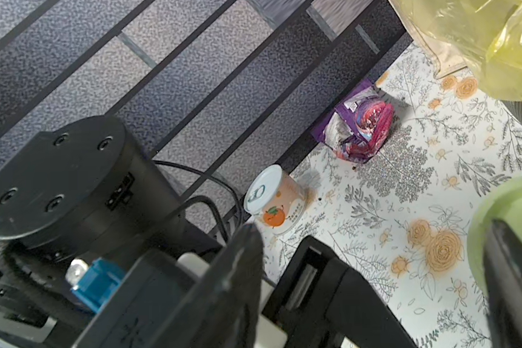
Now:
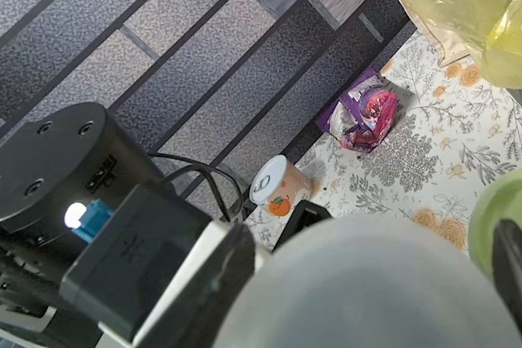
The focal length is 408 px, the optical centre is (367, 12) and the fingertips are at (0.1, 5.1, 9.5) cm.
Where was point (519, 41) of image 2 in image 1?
[517, 55]
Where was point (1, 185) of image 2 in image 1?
[18, 198]
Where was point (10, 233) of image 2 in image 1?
[28, 249]
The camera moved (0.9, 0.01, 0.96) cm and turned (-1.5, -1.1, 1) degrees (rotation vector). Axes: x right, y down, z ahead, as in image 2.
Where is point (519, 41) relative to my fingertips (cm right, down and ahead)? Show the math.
Match in image 1: (517, 55)
Lens distortion: small
Without the rotation = (517, 55) rotated by (1.5, 1.1, -1) degrees = (526, 42)
Shift in x = 526 − 519 = 7 px, too small to triangulate
Depth ≈ 27.0 cm
Right of the camera = (x − centre x) × depth ÷ focal length = (519 − 367) × 27.0 ÷ 408 = 10.1 cm
Down from the camera = (y − centre y) × depth ÷ focal length = (41 − 12) × 27.0 ÷ 408 = 1.9 cm
Offset = (right, down, depth) − fingertips = (10.1, 1.9, 27.0) − (0.1, 5.1, 9.5) = (10.0, -3.2, 17.5) cm
Between the fingers? no
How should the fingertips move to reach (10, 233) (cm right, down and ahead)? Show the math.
Match in image 1: (28, 249)
Lens distortion: small
Without the rotation = (28, 249) rotated by (1.5, 1.1, -1) degrees = (50, 237)
Shift in x = 50 − 10 = 40 px
Pixels from centre = 50 − 367 = -317 px
Depth = (focal length × move right − pixels from centre × move ahead) ÷ shift = (408 × 0.9 − (-317) × 0.96) ÷ 40 = (367.2 − (-304.32)) ÷ 40 = 671.52 ÷ 40 = 16.8 cm
Right of the camera ≈ -14.8 cm
Down from the camera ≈ 8.5 cm
Offset = (right, down, depth) − fingertips = (-14.8, 8.5, 16.8) − (0.1, 5.1, 9.5) = (-14.9, 3.4, 7.3) cm
Between the fingers? no
